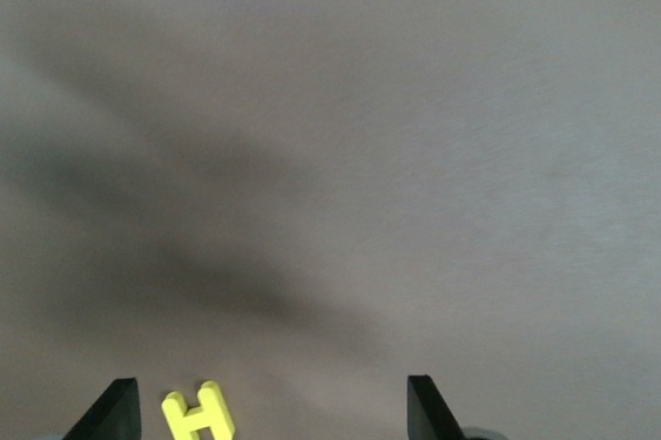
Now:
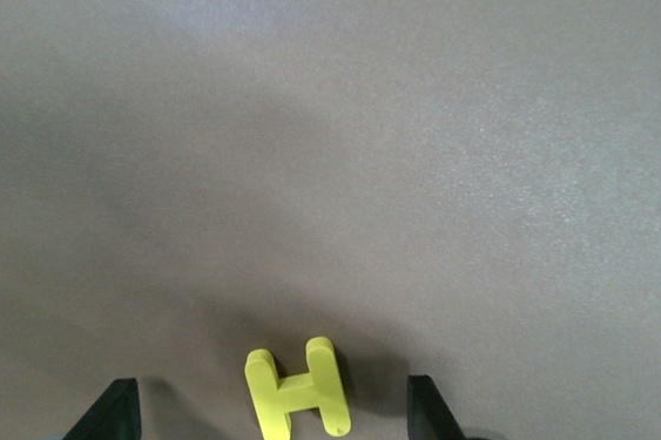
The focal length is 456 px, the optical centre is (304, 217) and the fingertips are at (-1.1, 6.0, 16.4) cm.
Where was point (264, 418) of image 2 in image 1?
[177, 435]
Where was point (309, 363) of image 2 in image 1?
[202, 399]
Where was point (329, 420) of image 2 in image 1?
[218, 434]
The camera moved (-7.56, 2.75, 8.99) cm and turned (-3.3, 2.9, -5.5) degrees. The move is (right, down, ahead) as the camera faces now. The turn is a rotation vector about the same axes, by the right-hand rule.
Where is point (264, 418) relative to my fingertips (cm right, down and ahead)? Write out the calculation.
In image 1: (177, 435)
Lens distortion: small
With the camera's turn undone = (177, 435) rotated by (3.3, -2.9, 5.5) degrees = (136, 393)
Parallax in x = 136 - 264 = -128 px
Pixels from centre = 136 - 304 = -168 px
Depth = (focal length × move right - pixels from centre × move ahead) / parallax = (456 × (-7.56) - (-168) × 8.99) / (-128) = (-3447.36 - (-1510.32)) / (-128) = -1937.04 / (-128) = 15.1 cm
Right of the camera = (x - centre x) × depth / focal length = (264 - 304) × 15.1 / 456 = -1.3 cm
Down from the camera = (y - centre y) × depth / focal length = (418 - 217) × 15.1 / 456 = 6.7 cm
Offset = (right, down, depth) - fingertips = (-1.3, 6.7, 15.1) - (-1.1, 6.0, 16.4) = (-0.2, 0.7, -1.3) cm
Between the fingers? yes
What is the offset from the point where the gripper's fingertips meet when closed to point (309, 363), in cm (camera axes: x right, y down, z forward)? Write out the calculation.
In image 1: (202, 399)
Lens distortion: small
With the camera's turn undone = (202, 399) rotated by (3.3, -2.9, 5.5) degrees = (164, 360)
Parallax in x = 164 - 309 = -145 px
Pixels from centre = 164 - 304 = -140 px
Depth = (focal length × move right - pixels from centre × move ahead) / parallax = (456 × (-7.56) - (-140) × 8.99) / (-145) = (-3447.36 - (-1258.6)) / (-145) = -2188.76 / (-145) = 15.1 cm
Right of the camera = (x - centre x) × depth / focal length = (309 - 304) × 15.1 / 456 = 0.2 cm
Down from the camera = (y - centre y) × depth / focal length = (363 - 217) × 15.1 / 456 = 4.8 cm
Offset = (right, down, depth) - fingertips = (0.2, 4.8, 15.1) - (-1.1, 6.0, 16.4) = (1.3, -1.2, -1.3) cm
Between the fingers? maybe
